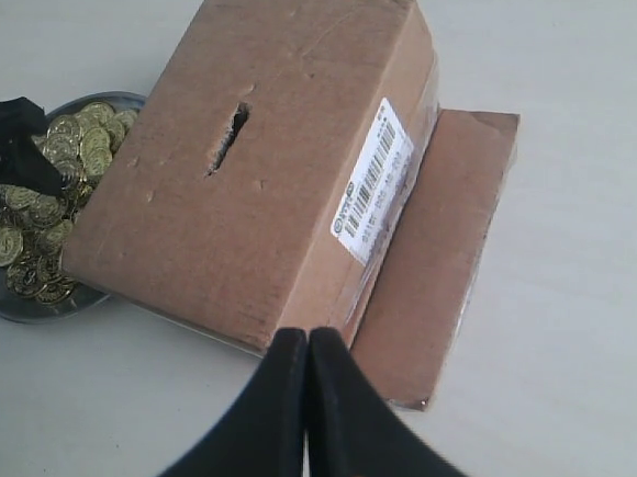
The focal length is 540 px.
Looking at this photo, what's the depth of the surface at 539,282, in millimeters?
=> 310 millimeters or so.
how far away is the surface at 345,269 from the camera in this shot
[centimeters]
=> I'd say 27 centimeters.
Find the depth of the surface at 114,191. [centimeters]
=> 29 centimeters.
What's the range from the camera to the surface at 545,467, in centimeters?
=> Depth: 28 centimeters.
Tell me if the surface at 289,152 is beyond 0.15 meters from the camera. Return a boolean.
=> True
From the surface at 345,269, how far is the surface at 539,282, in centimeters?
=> It comes to 12 centimeters.
